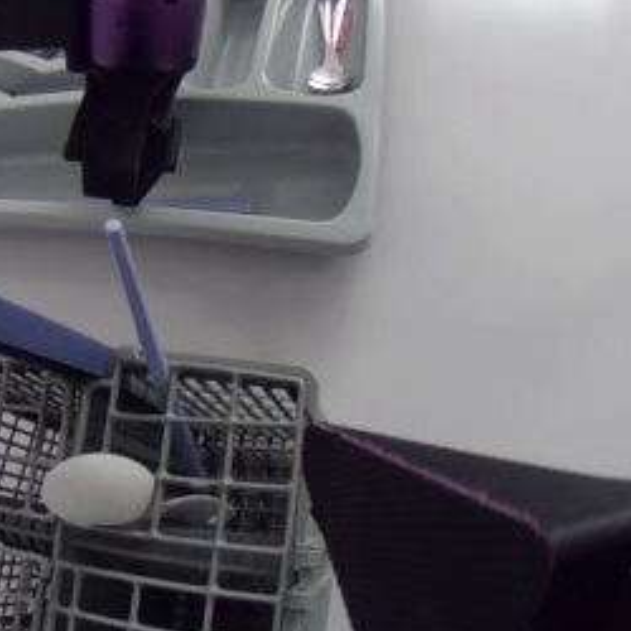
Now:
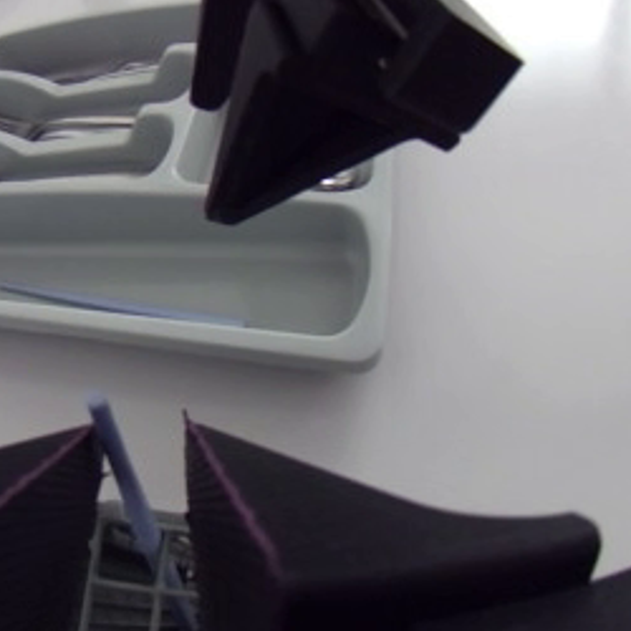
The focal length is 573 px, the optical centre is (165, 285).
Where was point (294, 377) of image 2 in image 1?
[293, 262]
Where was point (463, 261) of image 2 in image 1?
[449, 159]
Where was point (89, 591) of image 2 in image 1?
[110, 424]
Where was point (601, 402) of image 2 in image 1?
[579, 292]
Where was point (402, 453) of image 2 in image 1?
[392, 330]
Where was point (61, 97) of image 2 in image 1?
hidden
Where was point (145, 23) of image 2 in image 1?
out of view
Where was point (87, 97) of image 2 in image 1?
hidden
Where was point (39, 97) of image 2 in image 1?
hidden
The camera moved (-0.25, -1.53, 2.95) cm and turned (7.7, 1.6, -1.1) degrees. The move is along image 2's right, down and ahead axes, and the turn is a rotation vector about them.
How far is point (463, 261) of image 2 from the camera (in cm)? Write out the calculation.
In image 1: (449, 159)
Lens distortion: too large to triangulate
Estimated depth ≈ 27.0 cm
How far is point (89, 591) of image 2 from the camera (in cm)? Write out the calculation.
In image 1: (110, 424)
Lens distortion: too large to triangulate
Estimated depth ≈ 13.2 cm
